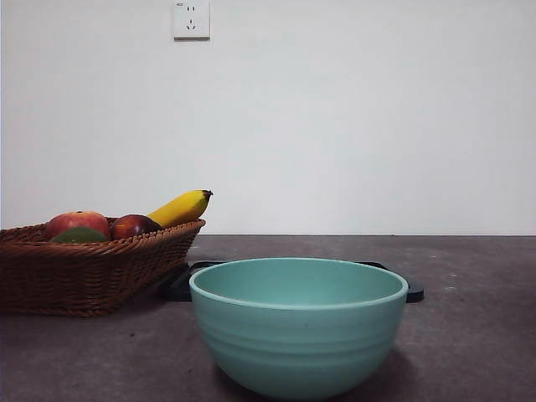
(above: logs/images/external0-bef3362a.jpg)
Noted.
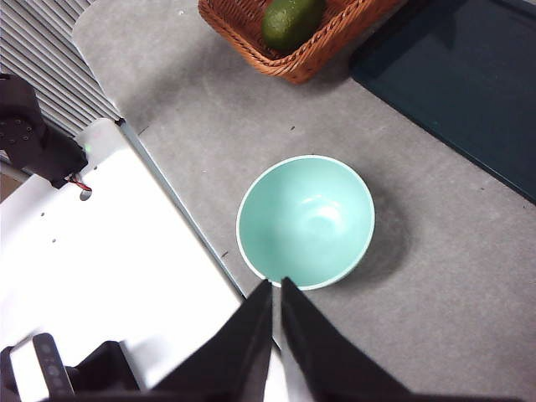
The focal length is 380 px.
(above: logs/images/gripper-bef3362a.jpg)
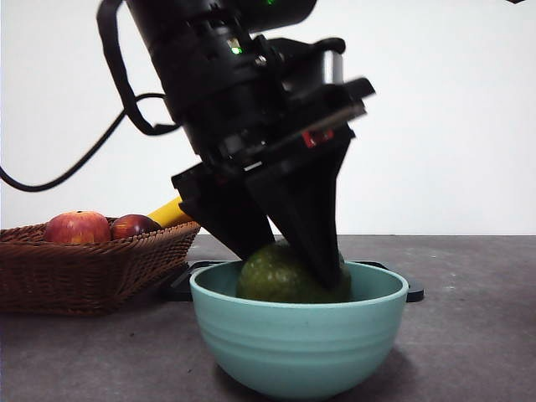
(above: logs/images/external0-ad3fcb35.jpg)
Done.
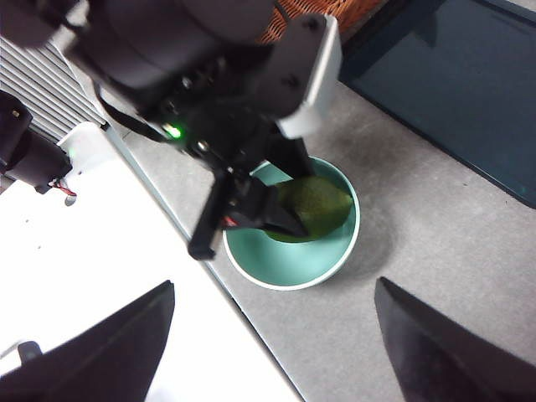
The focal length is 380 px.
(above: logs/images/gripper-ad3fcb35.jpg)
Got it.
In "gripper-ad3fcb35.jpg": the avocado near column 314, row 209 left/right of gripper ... right
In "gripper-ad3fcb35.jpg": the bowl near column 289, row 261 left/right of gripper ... right
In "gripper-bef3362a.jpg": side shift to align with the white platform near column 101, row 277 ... 19.8 cm left
